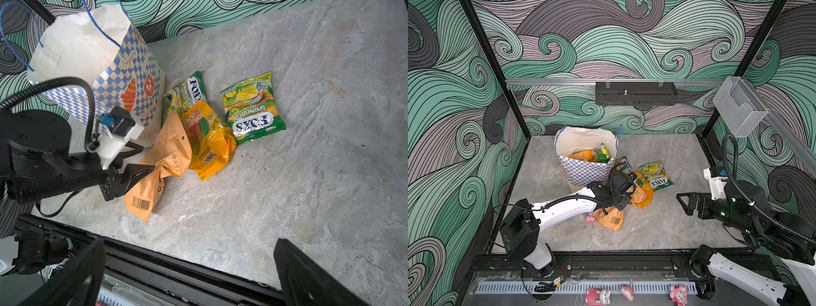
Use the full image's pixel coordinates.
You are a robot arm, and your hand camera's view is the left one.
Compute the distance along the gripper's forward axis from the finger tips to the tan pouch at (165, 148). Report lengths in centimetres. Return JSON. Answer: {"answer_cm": 30.8}
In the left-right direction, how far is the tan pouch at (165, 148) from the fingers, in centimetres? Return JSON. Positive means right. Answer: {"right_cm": -5.2}
